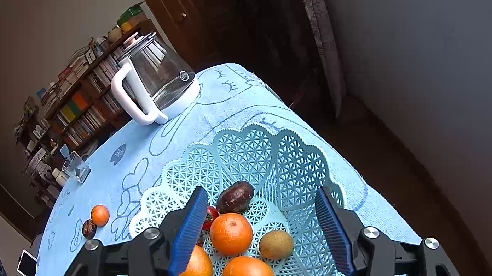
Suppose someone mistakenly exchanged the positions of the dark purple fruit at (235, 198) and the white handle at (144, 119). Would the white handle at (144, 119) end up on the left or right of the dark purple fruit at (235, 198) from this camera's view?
Right.
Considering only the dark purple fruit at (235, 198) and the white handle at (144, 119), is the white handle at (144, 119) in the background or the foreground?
The background.
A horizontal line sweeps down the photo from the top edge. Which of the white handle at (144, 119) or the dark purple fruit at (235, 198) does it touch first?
The white handle.
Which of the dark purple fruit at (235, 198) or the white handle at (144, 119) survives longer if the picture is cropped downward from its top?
The dark purple fruit.
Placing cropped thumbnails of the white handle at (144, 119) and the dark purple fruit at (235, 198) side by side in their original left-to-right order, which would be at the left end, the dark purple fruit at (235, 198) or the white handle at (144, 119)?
The white handle.
